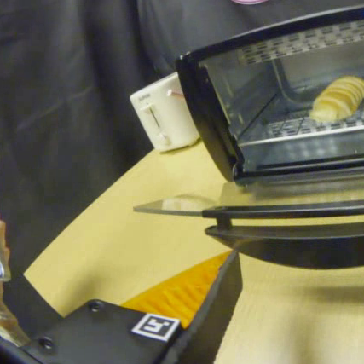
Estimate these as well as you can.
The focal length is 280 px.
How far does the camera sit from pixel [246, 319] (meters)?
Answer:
0.214 m
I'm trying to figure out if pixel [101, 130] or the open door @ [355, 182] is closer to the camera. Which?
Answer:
the open door @ [355, 182]
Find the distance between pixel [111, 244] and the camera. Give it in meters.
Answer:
0.470 m
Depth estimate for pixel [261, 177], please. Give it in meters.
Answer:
0.337 m
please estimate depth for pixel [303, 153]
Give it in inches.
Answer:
12.2 in
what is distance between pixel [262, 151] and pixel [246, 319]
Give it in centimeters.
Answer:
22.8 cm
